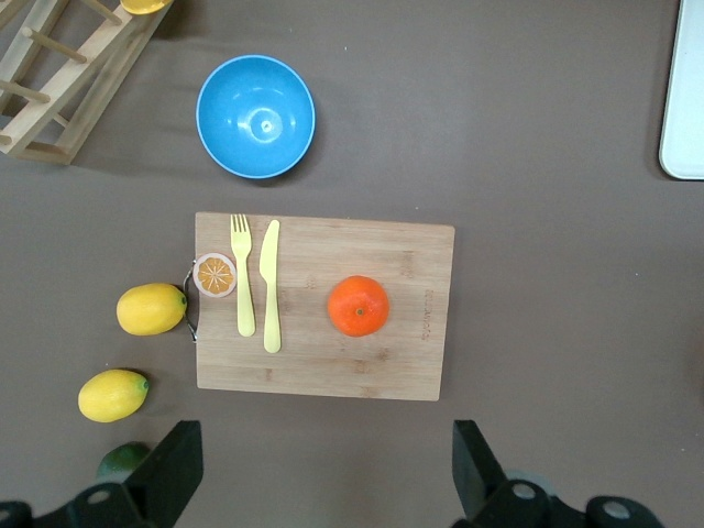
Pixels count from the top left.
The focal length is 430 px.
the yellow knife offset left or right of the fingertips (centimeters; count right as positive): -9.9
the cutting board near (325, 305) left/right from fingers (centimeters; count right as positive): -3.0
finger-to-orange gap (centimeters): 33.2
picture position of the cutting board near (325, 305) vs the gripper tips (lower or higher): higher
